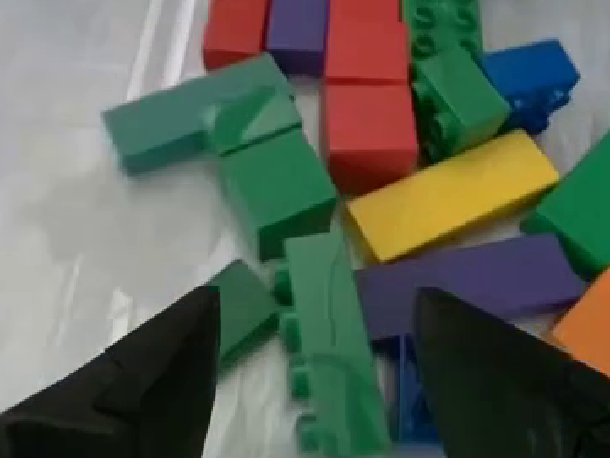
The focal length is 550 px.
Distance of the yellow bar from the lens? 192 mm
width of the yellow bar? 24 mm
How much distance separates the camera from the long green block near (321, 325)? 164 mm
